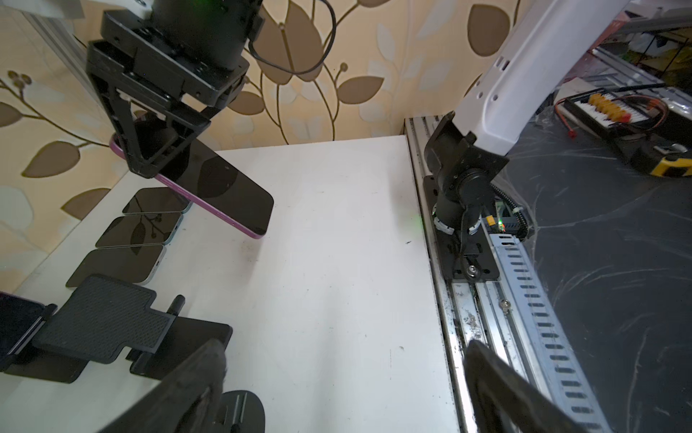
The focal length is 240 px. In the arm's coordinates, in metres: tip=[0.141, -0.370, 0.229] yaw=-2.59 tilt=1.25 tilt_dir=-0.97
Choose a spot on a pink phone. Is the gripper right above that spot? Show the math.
Pink phone: at (198, 175)
Where the gripper would land: (373, 427)
Offset right in the image: about -0.145 m
Offset up in the image: about 0.162 m
Image right, in the arm's axes = (cos(yaw), sin(yaw)) = (cos(-2.59), sin(-2.59)) = (-0.852, -0.524)
Image up, in the arm's axes = (-sin(yaw), cos(yaw)) = (0.524, -0.852)
Move = offset right * image right + offset up * image up = -0.145 * (-0.852, -0.524) + 0.162 * (0.524, -0.852) = (0.208, -0.062) m
Goal = tip + move = (0.141, -0.370) + (0.208, -0.062) = (0.349, -0.432) m
Length of the move = sqrt(0.208^2 + (-0.062)^2) = 0.217 m
Lined up (within 0.02 m)? 0.217 >= 0.02, so no
